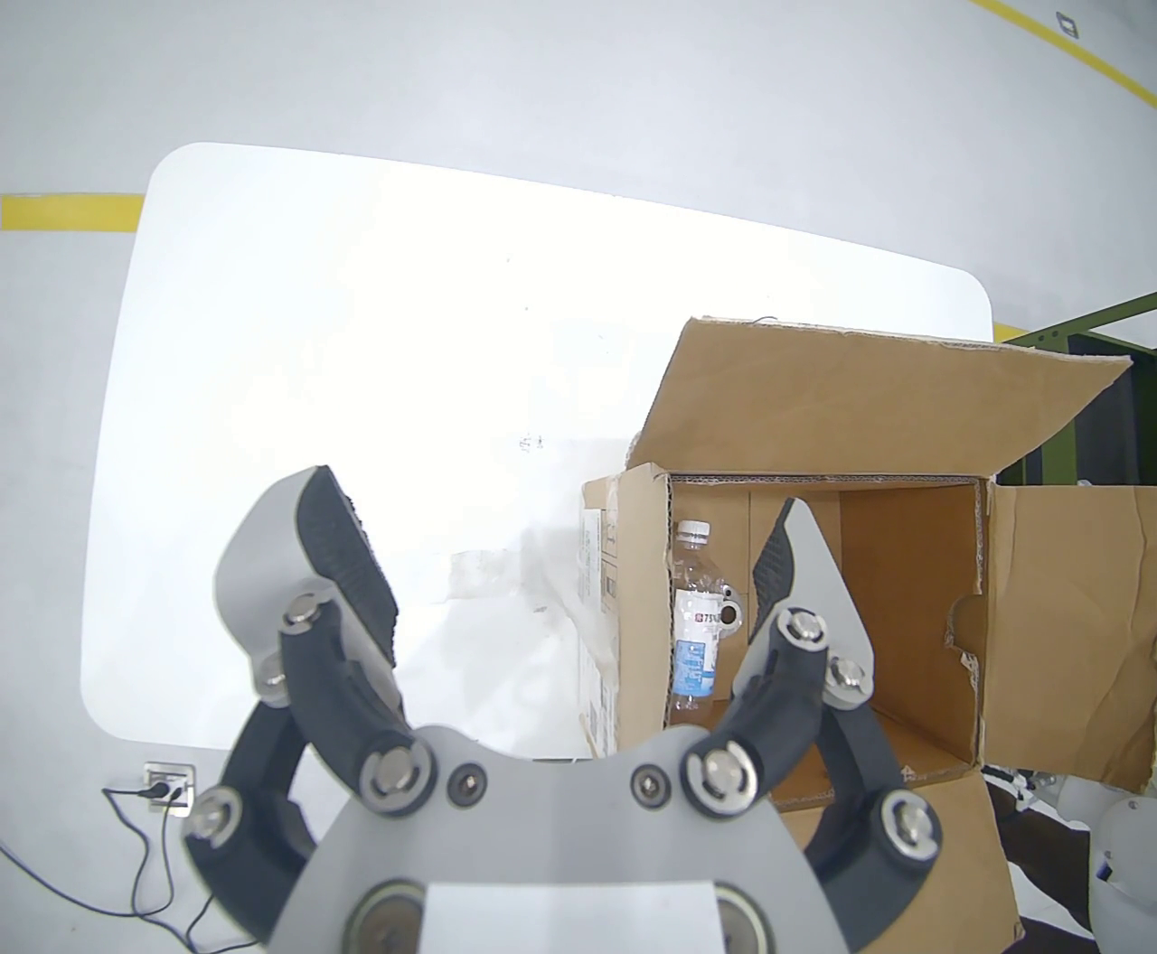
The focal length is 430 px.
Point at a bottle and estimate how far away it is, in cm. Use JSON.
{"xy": [700, 587], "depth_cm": 39.4}
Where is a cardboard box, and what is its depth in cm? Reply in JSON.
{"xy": [1006, 607], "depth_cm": 31.8}
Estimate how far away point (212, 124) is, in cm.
94.6
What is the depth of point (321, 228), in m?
0.416
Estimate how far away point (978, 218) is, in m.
1.281
